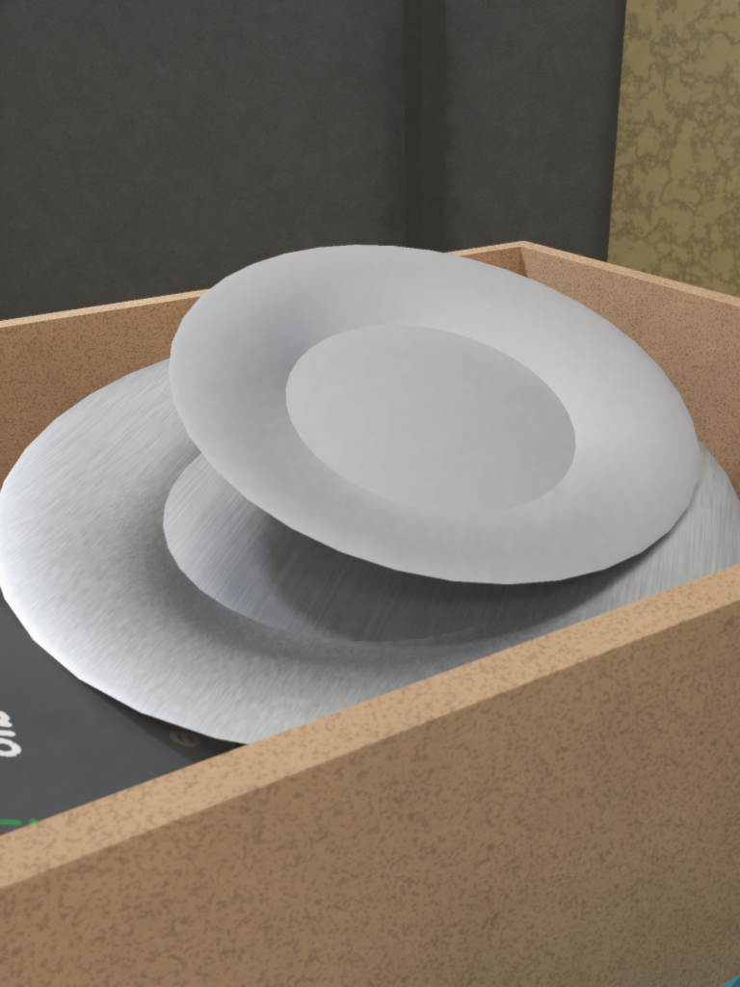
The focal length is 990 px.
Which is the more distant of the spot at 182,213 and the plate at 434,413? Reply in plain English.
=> Of the spot at 182,213 and the plate at 434,413, the more remote from the camera is the spot at 182,213.
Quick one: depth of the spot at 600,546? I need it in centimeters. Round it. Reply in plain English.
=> The depth at the spot at 600,546 is 29 cm.
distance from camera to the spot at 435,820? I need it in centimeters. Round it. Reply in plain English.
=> The spot at 435,820 sits 17 cm from the camera.
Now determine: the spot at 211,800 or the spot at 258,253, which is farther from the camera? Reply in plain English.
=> As for the spot at 211,800 and the spot at 258,253, the farther away is the spot at 258,253.
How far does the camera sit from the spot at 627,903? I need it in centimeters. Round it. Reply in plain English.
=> The distance from the camera to the spot at 627,903 is 22 cm.
